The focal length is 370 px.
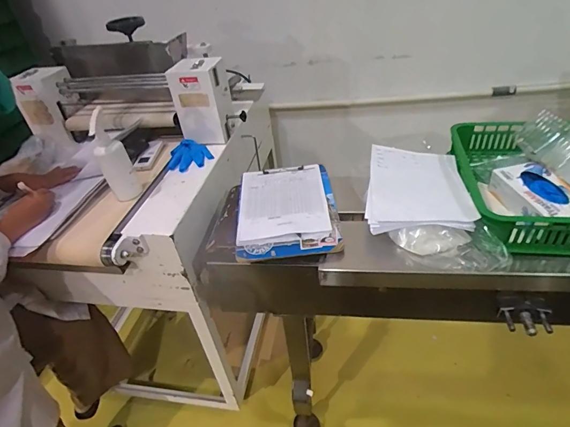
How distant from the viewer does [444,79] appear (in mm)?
1572

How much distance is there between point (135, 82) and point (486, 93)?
134.8 cm

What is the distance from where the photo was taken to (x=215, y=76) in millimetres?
1026

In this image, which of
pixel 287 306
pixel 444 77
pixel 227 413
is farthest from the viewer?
pixel 444 77

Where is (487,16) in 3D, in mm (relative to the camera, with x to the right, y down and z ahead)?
(782, -762, 1449)

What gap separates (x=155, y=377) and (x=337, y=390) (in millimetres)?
772

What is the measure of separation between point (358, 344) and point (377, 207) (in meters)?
0.942

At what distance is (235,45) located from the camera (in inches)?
58.21

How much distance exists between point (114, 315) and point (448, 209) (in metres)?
1.468

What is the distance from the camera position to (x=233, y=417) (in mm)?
1400

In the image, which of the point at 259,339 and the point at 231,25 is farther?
the point at 259,339

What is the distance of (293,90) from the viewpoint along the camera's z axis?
1.689 m

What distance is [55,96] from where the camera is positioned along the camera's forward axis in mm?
1107

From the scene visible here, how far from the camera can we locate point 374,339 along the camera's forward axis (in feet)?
5.243

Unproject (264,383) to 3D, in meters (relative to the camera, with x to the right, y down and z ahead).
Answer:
(-0.088, 0.730, 1.603)

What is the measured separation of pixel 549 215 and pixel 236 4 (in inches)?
48.61

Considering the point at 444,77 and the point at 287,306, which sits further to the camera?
the point at 444,77

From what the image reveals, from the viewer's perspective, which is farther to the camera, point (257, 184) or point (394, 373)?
point (394, 373)

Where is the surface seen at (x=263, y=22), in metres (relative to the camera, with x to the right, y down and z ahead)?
(-0.085, -0.749, 1.469)

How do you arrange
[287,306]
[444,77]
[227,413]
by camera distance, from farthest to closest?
1. [444,77]
2. [227,413]
3. [287,306]

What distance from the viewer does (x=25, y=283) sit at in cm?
99.6

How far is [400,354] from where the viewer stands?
5.122 ft

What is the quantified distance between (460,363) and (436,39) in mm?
1319
